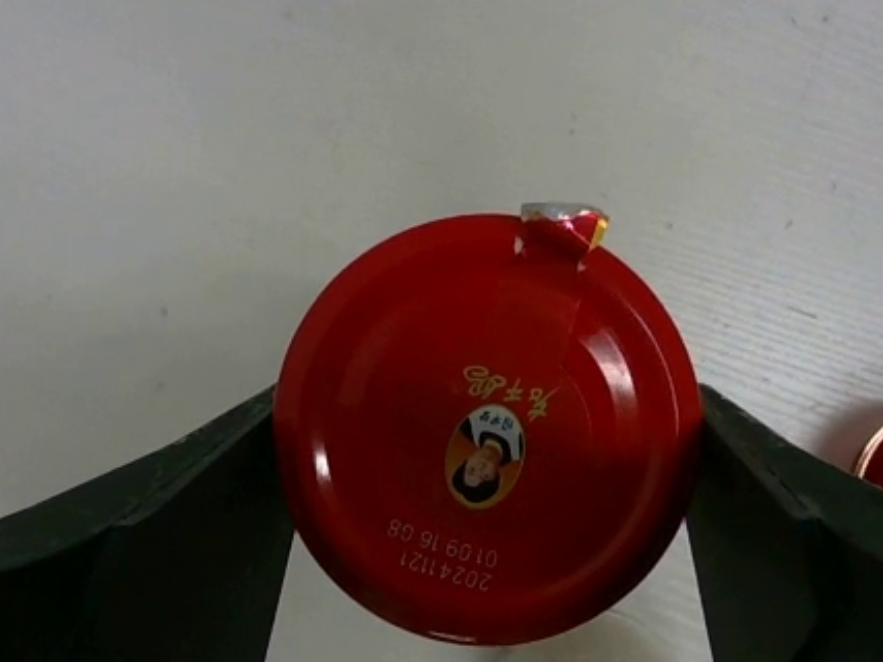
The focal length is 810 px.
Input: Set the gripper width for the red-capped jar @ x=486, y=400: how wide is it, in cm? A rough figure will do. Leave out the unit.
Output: 6
